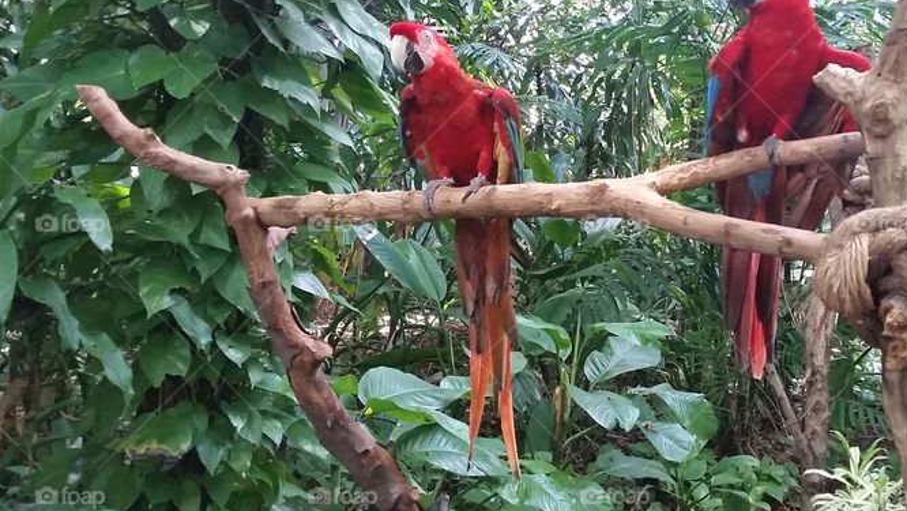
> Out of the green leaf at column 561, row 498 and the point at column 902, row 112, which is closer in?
The point at column 902, row 112.
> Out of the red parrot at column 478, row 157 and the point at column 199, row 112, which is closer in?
The point at column 199, row 112.
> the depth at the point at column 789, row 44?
174.5cm.
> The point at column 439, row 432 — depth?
184.5cm.
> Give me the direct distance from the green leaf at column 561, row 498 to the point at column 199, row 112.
99.4cm.
